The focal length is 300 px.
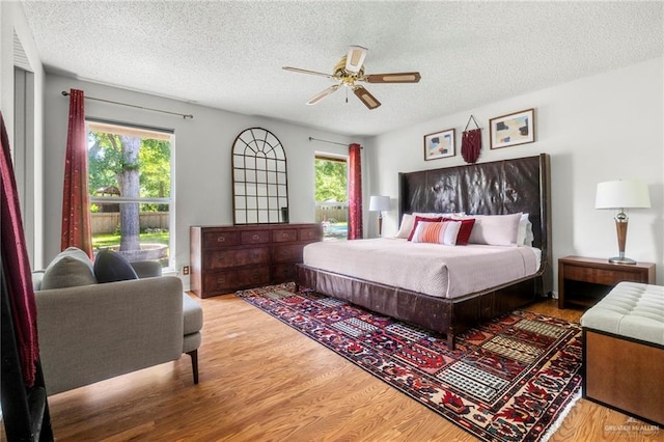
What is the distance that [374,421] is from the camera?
1497mm

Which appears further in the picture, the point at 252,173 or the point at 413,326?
the point at 252,173

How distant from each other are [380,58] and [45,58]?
3.09 metres

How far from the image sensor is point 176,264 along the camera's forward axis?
394 centimetres

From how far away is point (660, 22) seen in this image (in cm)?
233

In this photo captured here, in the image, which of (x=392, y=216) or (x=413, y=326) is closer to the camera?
(x=413, y=326)

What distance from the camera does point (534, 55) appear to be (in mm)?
2803

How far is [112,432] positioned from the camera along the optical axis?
4.68 ft

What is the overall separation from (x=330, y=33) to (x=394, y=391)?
2594 millimetres

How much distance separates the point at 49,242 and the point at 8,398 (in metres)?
3.01

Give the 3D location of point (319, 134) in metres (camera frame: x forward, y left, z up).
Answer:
(5.34, 0.23, 1.53)

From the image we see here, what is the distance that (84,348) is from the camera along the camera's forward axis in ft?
4.84

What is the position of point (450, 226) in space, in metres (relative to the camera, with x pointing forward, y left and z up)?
(3.57, -1.40, -0.07)

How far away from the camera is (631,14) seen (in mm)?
2217

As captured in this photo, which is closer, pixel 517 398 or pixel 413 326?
pixel 517 398

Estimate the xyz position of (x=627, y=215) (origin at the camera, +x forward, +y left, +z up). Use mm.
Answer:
(3072, -2998, 58)

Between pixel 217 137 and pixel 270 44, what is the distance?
6.66 feet

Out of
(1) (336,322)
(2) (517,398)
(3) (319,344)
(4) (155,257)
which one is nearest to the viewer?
(2) (517,398)

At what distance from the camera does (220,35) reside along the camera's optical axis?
245cm

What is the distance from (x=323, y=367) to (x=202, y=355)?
0.90 metres

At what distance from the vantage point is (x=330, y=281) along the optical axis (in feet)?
10.9

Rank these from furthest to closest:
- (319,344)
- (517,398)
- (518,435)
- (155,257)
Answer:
(155,257) → (319,344) → (517,398) → (518,435)

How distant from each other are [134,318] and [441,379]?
178 centimetres
